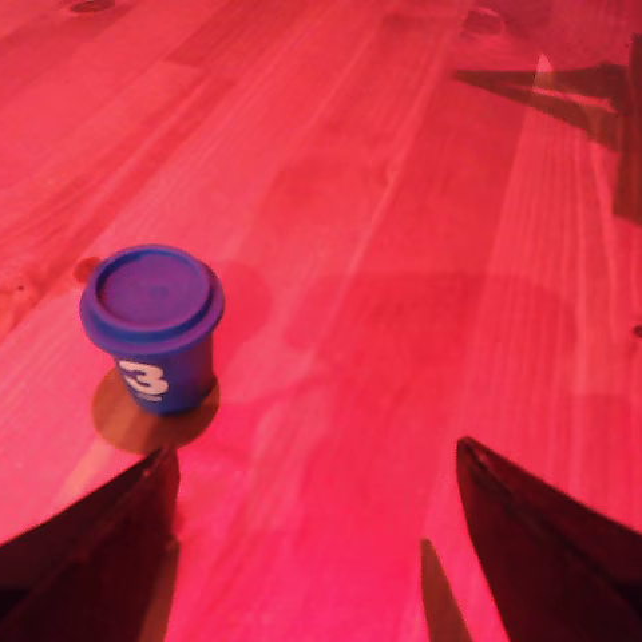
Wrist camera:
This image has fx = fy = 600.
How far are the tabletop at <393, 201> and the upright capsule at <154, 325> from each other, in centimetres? Just about 13.7 centimetres.
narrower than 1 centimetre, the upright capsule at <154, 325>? nope
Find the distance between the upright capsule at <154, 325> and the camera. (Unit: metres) The camera is 0.145 metres from the upright capsule at <154, 325>.
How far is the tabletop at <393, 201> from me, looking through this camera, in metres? Around 0.248 metres.
